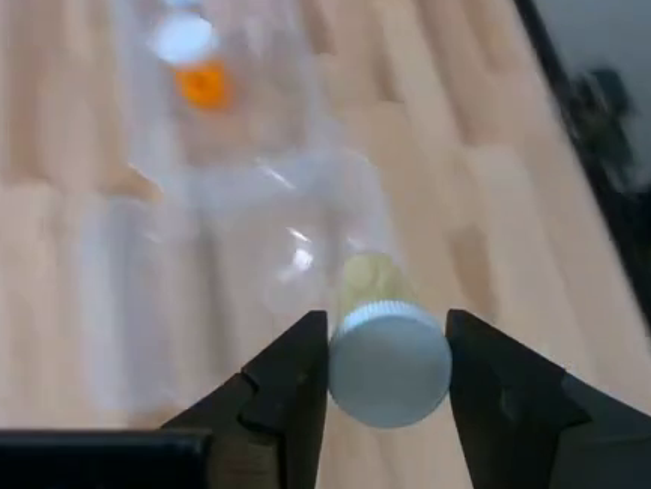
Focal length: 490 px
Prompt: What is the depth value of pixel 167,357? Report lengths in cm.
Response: 37.1 cm

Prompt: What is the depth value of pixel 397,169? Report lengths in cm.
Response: 41.5 cm

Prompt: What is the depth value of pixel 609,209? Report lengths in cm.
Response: 40.3 cm

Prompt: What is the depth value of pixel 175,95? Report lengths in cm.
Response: 44.0 cm

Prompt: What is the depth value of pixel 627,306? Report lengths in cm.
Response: 37.9 cm

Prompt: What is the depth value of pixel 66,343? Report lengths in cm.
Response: 37.5 cm

